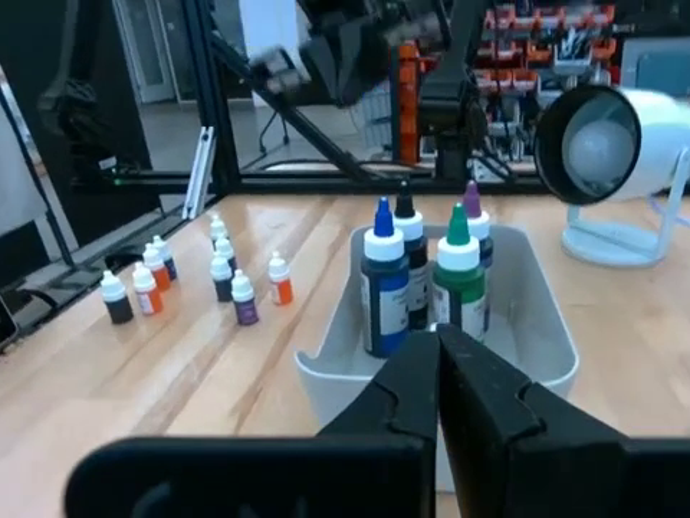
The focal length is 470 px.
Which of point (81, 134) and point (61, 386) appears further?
point (81, 134)

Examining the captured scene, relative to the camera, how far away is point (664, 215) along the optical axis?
0.424m

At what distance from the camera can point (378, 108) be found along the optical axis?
2.629 metres

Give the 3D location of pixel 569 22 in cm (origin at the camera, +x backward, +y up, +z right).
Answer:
(-184.0, 98.2, 93.3)

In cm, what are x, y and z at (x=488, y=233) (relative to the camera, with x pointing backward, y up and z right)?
(-32.9, 1.8, 10.4)

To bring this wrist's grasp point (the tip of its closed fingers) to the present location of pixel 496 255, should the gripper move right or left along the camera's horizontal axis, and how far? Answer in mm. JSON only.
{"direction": "right", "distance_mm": 98}

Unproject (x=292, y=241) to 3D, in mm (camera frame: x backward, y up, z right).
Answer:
(-578, 22, -62)

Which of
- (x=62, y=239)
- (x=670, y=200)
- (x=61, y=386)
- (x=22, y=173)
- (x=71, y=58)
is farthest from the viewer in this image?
(x=62, y=239)

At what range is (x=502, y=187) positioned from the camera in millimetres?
669

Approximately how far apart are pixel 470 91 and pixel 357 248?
0.388m

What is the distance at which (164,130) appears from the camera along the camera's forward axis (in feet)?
12.961

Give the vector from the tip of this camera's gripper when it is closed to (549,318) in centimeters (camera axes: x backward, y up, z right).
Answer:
(-15.8, -1.6, 10.0)

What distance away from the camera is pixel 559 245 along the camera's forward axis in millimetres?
507

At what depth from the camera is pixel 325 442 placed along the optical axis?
0.036 metres

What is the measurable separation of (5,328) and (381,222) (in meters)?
0.329

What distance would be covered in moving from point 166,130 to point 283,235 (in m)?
3.758

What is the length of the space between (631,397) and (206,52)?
0.672 meters

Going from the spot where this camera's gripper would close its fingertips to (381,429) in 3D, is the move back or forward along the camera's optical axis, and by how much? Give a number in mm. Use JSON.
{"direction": "back", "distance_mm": 48}

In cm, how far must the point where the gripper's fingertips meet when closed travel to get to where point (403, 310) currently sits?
22.6

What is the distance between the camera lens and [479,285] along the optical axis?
30.1cm

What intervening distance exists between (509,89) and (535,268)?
1.975 metres

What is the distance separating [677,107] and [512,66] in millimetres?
1784

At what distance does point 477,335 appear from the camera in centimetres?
31.9

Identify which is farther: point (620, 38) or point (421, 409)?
point (620, 38)

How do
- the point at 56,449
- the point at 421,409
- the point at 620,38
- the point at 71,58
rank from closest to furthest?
the point at 421,409, the point at 56,449, the point at 71,58, the point at 620,38

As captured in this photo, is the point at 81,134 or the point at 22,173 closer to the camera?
the point at 81,134

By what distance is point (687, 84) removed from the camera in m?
1.806
